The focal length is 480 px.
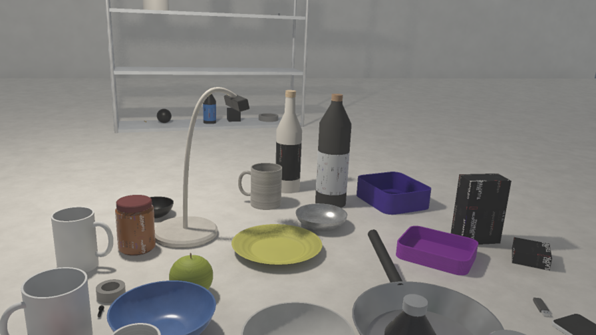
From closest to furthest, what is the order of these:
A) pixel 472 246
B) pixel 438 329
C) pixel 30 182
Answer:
pixel 438 329, pixel 472 246, pixel 30 182

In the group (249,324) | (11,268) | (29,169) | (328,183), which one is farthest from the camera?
(29,169)

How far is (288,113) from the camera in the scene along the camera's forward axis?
1.40m

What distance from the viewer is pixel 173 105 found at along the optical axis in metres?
2.76

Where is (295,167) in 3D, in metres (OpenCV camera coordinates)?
(-0.007, -0.001, 1.429)

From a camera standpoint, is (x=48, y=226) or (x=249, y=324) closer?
(x=249, y=324)

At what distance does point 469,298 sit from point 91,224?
72.5cm

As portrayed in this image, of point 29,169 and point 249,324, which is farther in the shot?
point 29,169

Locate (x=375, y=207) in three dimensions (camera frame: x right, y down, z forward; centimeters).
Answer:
(21.7, 11.1, 135.6)

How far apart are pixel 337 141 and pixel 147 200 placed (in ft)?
1.69

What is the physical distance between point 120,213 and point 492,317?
74.1 centimetres

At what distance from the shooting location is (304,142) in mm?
2049

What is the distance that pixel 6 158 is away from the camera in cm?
166.7

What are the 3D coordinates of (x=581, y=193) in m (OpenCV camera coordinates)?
(0.914, 0.083, 1.557)

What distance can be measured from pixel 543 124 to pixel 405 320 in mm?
2412

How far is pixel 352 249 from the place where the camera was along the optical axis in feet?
3.63

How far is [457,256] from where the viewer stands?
108.7cm

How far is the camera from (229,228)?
1.19 m

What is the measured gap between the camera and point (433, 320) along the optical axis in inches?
33.44

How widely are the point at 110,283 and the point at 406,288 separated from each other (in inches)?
21.63

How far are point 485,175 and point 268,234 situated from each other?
53.5cm

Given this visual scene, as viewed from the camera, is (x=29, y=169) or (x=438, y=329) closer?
(x=438, y=329)

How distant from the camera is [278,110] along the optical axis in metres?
2.73
